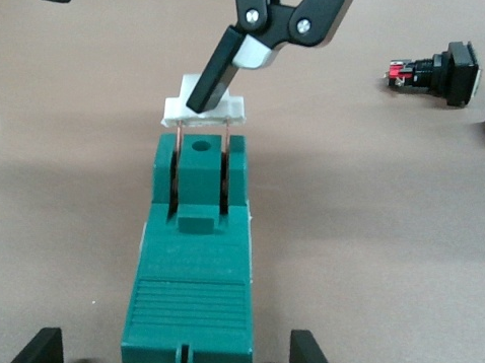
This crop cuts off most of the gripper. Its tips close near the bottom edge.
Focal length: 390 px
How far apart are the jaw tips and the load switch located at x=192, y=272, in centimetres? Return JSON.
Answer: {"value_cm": 4.2}
